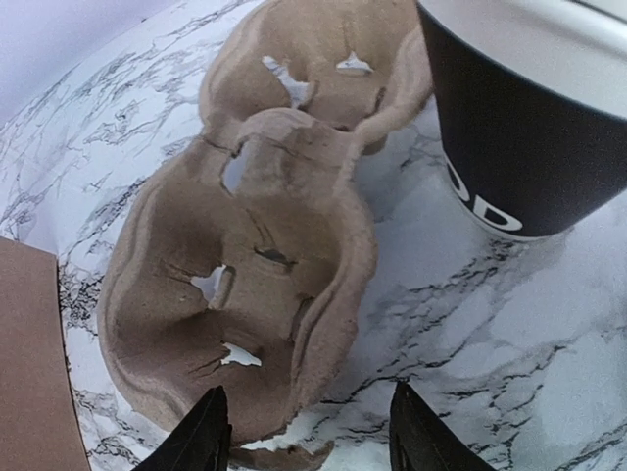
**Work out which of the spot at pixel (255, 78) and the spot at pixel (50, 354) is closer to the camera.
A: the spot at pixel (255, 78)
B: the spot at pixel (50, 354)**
A

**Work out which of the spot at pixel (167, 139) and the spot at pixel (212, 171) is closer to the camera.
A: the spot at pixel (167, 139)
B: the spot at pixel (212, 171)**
B

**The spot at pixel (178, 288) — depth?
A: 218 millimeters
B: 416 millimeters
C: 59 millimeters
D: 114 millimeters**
D

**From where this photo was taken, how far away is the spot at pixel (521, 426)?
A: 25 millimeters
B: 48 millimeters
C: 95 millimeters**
C

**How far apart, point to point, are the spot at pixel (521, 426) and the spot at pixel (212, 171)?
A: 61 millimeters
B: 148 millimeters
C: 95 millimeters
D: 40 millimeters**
B

